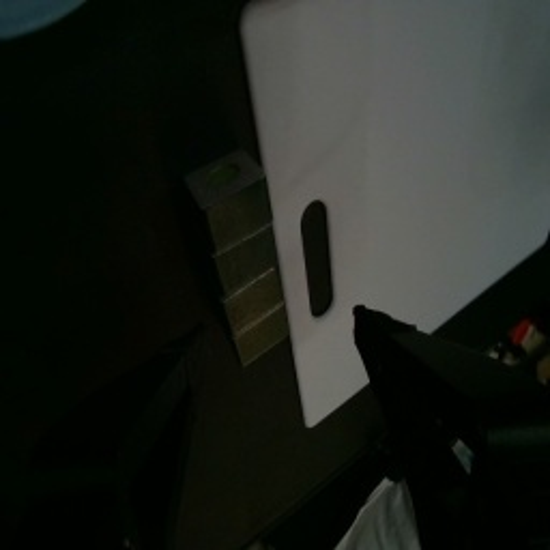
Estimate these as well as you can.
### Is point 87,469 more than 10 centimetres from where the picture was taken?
No.

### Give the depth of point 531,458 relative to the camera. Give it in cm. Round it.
Approximately 7 centimetres.

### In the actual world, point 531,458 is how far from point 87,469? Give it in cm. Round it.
Approximately 9 centimetres.

